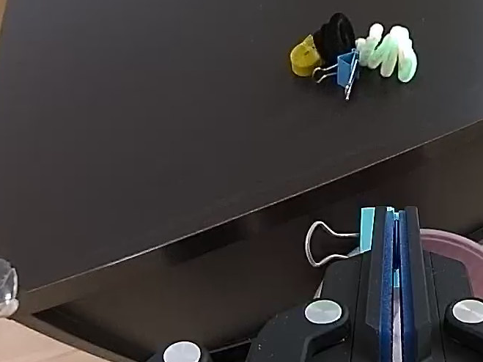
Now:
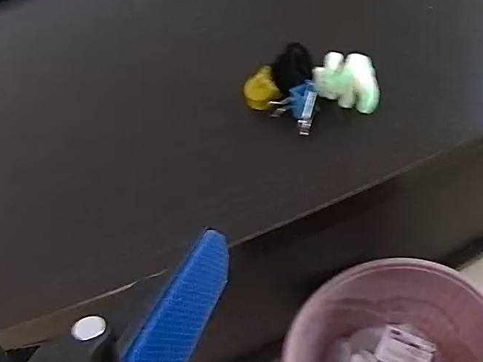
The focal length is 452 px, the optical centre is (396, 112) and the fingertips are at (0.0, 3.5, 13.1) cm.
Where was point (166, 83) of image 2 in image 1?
[208, 51]
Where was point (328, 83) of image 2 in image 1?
[371, 53]
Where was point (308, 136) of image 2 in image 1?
[349, 102]
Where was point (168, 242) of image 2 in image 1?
[210, 203]
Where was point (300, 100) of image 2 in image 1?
[345, 67]
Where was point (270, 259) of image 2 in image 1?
[302, 223]
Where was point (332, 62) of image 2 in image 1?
[374, 34]
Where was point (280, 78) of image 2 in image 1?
[322, 46]
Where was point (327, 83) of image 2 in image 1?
[369, 53]
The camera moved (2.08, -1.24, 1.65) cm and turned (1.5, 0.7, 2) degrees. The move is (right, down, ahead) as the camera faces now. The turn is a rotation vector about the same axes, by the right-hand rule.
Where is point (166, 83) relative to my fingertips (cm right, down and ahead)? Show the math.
In image 1: (208, 51)
Lens distortion: too large to triangulate
Depth by eye ≈ 30.0 cm
Right of the camera ≈ -16.8 cm
Down from the camera ≈ -2.1 cm
From the fingertips = (right, down, depth) - fingertips = (-16.8, -2.1, 30.0) - (0.0, 3.5, 13.1) = (-16.8, -5.6, 16.9) cm
Between the fingers? no
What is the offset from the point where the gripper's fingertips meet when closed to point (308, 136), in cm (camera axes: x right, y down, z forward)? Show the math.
In image 1: (349, 102)
Lens distortion: small
Corrected for the turn = (349, 102) rotated by (-1.5, -0.7, -2) degrees = (343, 116)
Shift in x = 343 - 308 = 35 px
Pixels from centre = 343 - 396 = -53 px
Depth = (focal length · move right - pixels from centre · move ahead) / shift = (452 · 2.08 - (-53) · 1.65) / 35 = (940.16 - (-87.45)) / 35 = 1027.61 / 35 = 29.4 cm
Right of the camera = (x - centre x) · depth / focal length = (308 - 396) · 29.4 / 452 = -5.7 cm
Down from the camera = (y - centre y) · depth / focal length = (136 - 112) · 29.4 / 452 = 1.6 cm
From the fingertips = (right, down, depth) - fingertips = (-5.7, 1.6, 29.4) - (0.0, 3.5, 13.1) = (-5.7, -1.9, 16.3) cm
Between the fingers? no
